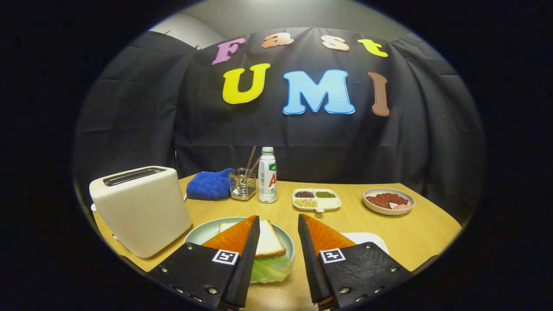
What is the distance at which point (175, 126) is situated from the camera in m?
0.79

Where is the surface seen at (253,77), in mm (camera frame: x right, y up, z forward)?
(-151, 531, 642)

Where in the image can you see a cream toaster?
[140, 209]

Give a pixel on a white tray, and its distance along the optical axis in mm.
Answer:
[367,238], 223 mm

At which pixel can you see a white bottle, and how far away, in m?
(267, 175), 0.423 m

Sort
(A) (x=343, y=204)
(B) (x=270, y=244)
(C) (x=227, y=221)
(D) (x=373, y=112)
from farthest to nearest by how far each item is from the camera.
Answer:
(D) (x=373, y=112) → (A) (x=343, y=204) → (C) (x=227, y=221) → (B) (x=270, y=244)

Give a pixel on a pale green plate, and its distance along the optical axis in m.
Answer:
(196, 233), 0.215 m

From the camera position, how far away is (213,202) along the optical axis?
41.1 centimetres

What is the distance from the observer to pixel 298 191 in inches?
20.07

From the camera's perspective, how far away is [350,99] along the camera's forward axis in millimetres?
547

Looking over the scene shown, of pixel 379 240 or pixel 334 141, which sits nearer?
pixel 379 240

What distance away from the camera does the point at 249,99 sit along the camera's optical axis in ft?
2.17

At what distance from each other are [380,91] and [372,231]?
723 mm

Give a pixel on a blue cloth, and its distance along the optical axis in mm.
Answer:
(210, 184), 426 mm

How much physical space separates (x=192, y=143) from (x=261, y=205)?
68.0 cm

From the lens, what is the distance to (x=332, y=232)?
0.326 ft

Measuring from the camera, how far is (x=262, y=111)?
2.157 feet

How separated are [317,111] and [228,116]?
0.46 m

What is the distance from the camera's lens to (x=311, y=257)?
6.7 cm

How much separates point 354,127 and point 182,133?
104.5 centimetres

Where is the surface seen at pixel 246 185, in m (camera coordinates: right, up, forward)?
(-0.113, -0.096, 0.461)

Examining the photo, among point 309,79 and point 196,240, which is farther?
point 309,79
